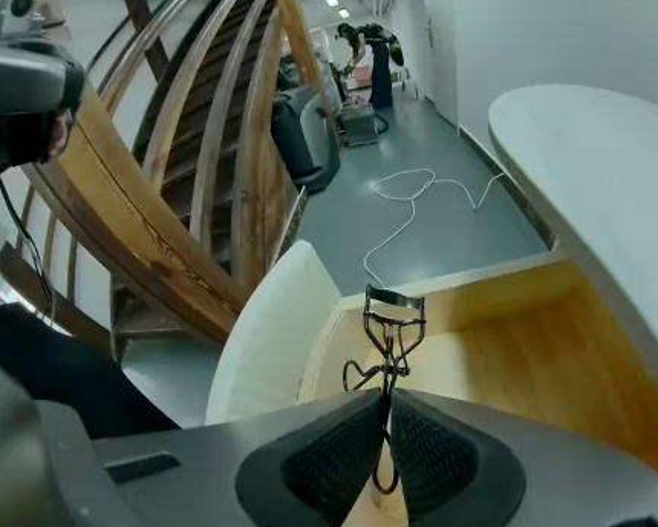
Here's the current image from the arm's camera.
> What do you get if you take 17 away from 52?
35
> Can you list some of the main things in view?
Eyelash curler, open drawer, wooden staircase, white cable, gripper
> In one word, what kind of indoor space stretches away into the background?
Hallway
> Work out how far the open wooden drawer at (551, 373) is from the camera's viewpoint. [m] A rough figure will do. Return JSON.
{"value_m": 0.17}
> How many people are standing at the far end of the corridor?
Just one
